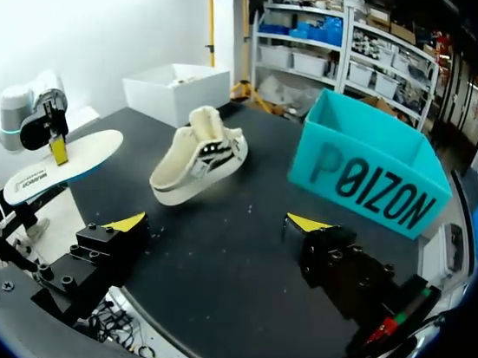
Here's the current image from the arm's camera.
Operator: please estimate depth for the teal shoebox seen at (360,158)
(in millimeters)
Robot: 255mm
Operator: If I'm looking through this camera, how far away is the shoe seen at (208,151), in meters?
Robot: 0.356m
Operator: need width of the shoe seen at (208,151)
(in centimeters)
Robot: 12.5cm
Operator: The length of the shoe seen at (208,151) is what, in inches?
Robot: 7.9in
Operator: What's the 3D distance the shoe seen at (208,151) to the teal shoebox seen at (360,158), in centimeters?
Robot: 29.0cm
